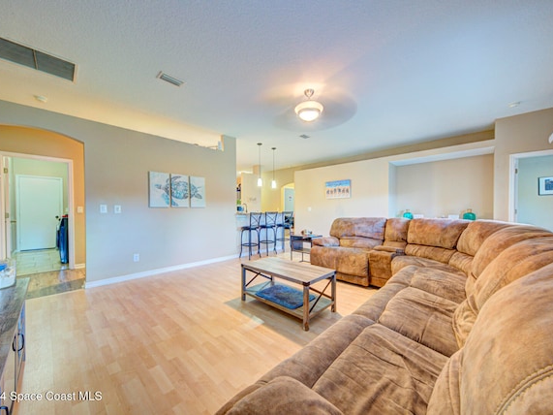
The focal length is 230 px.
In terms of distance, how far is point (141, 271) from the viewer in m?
3.87

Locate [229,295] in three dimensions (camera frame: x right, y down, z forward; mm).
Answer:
(-631, 1167, 3010)

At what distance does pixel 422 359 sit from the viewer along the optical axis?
1.08 m

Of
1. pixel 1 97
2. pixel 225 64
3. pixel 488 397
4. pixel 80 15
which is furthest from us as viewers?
pixel 1 97

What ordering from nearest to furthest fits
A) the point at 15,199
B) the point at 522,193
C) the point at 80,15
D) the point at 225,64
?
the point at 80,15, the point at 225,64, the point at 522,193, the point at 15,199

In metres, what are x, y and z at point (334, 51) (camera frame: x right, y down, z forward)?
(0.59, -1.59, 2.29)

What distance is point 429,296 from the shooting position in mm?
1787

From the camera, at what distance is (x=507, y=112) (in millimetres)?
3729

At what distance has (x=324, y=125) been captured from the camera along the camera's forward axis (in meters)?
3.69

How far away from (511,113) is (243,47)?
4584 millimetres

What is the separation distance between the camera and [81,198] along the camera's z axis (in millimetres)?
4414

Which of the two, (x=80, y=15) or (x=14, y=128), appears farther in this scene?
(x=14, y=128)

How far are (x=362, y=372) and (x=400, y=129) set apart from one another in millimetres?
4819

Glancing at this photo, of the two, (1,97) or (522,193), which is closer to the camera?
(1,97)

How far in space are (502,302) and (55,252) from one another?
8285 millimetres

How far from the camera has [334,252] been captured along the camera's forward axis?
3.50 meters

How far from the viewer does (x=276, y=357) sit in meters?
1.78

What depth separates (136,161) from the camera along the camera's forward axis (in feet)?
12.6

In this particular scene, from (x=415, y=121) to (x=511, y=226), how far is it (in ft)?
9.41

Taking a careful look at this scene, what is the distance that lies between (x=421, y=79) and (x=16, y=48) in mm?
4423

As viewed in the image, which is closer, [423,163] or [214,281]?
[214,281]

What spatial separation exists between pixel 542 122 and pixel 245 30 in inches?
191

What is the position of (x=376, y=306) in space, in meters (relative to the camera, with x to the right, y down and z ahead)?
(0.72, 0.71, 1.61)
